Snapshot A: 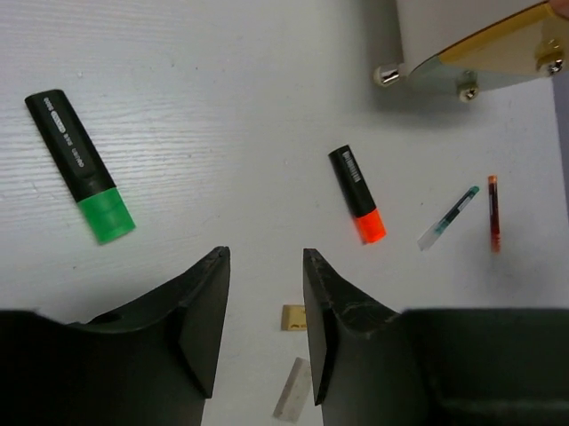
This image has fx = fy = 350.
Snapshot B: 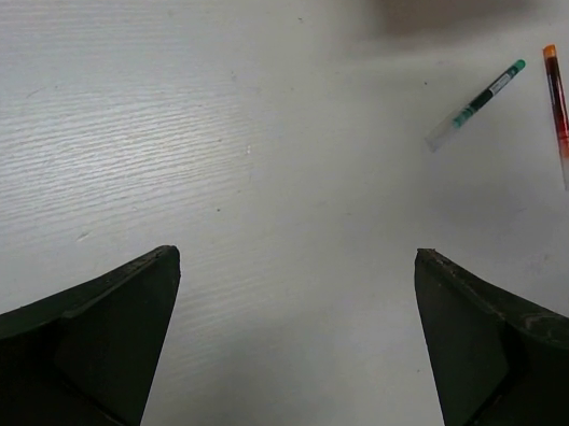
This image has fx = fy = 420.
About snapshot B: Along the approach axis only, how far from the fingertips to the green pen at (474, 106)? approx. 8.5 inches
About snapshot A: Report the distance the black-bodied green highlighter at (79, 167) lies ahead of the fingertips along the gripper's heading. approx. 3.4 inches
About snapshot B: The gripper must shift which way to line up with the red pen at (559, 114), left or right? right
